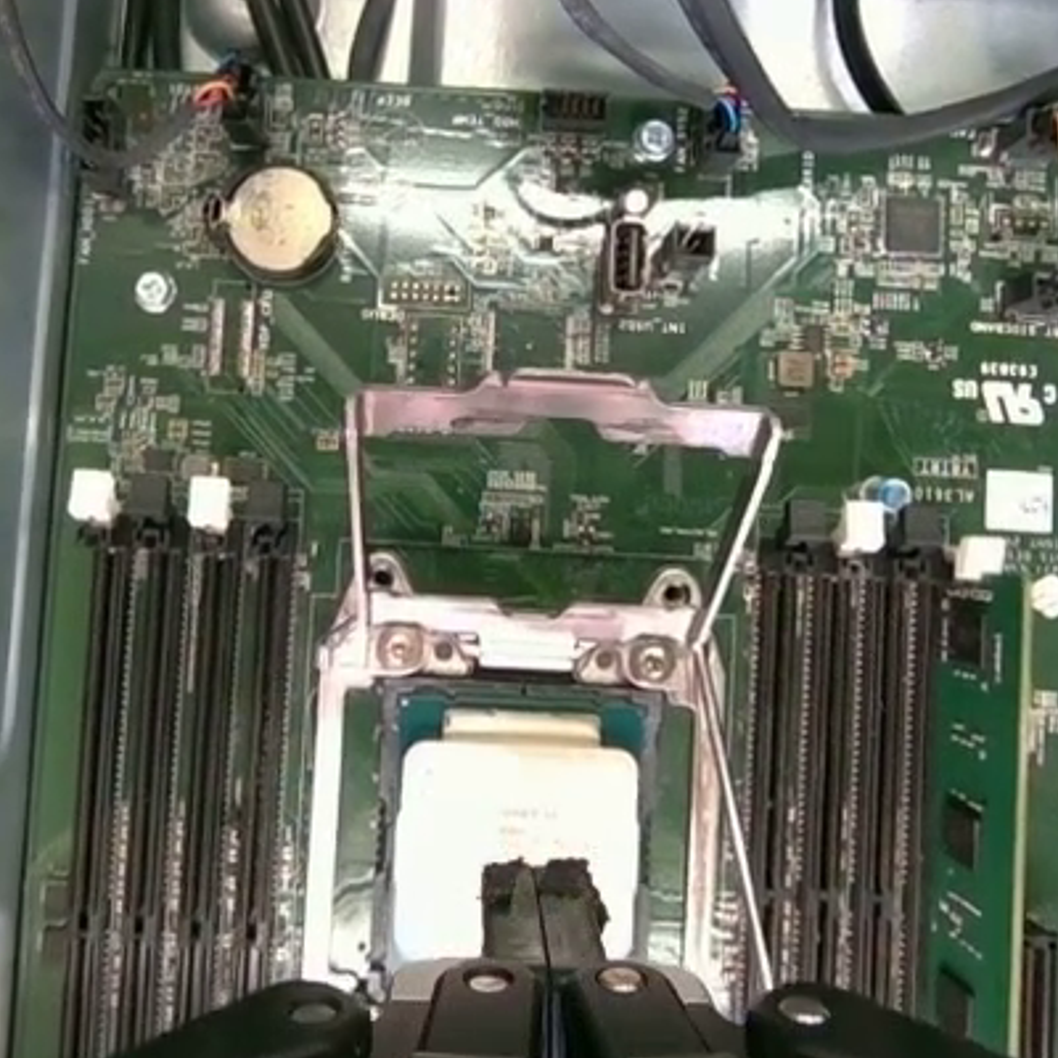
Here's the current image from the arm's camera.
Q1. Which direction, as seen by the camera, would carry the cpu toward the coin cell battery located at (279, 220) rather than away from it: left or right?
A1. left

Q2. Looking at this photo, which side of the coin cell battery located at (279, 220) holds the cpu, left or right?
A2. right

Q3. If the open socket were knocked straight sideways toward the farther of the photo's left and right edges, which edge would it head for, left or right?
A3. right

